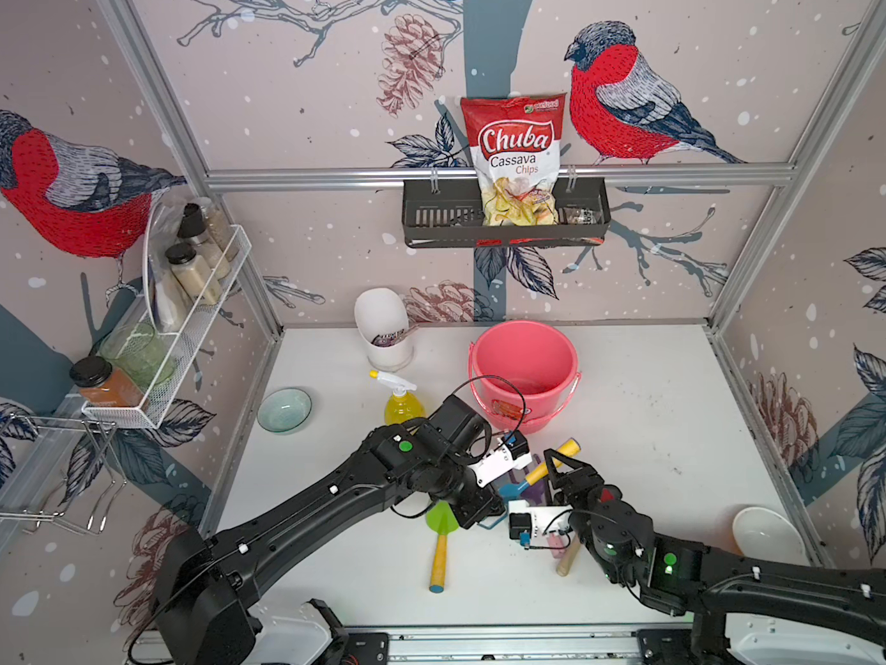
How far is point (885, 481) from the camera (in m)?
0.776
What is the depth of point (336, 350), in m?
1.197
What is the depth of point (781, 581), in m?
0.505
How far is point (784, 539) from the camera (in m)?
0.836
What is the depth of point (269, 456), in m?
0.995
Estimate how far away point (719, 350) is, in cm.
122.0
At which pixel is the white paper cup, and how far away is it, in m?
(379, 311), 1.081 m
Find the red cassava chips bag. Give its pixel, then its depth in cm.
(517, 158), 83.5 cm
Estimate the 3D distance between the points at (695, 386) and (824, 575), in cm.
66.8
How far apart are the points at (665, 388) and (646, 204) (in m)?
0.427
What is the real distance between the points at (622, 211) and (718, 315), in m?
0.424
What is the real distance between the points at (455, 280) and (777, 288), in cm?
75.1
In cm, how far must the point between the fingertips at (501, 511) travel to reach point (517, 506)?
7.2
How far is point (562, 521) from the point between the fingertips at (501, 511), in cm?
10.2
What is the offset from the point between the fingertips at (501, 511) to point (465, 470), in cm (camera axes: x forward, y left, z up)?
-8.6, 5.5, 8.5
